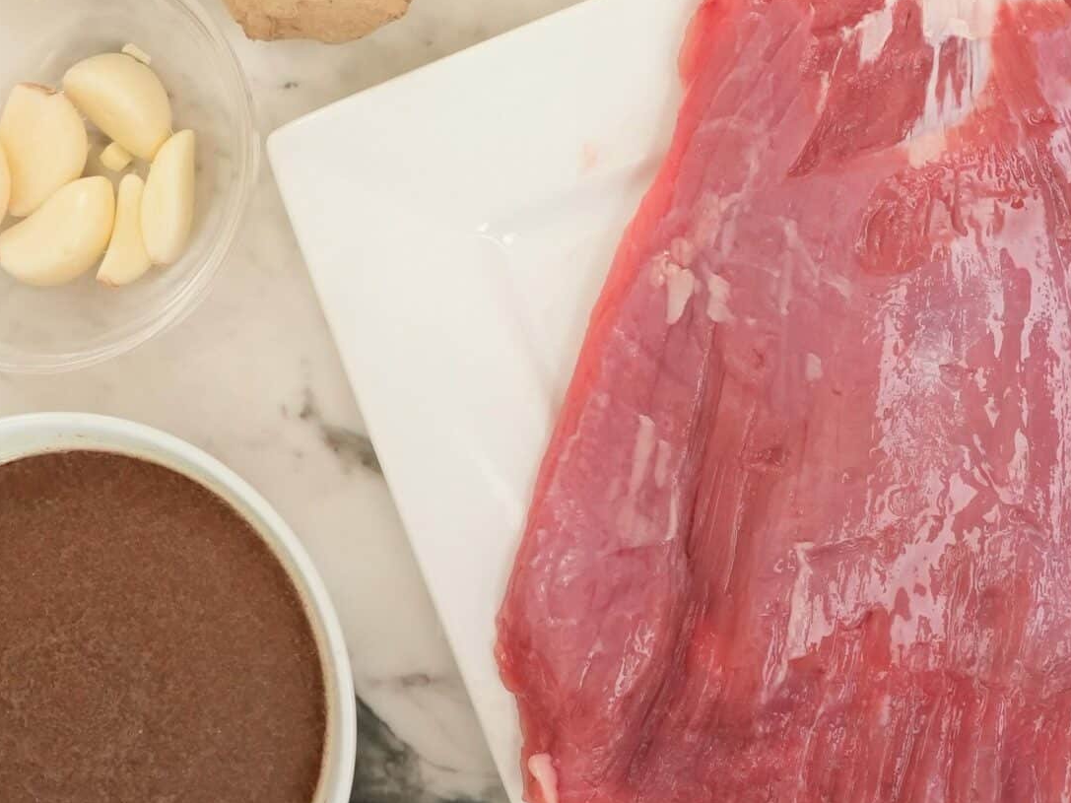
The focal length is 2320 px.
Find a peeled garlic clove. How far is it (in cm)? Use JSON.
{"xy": [40, 145], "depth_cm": 50.6}
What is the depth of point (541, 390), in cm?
50.1
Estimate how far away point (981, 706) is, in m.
0.479
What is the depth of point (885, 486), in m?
0.481
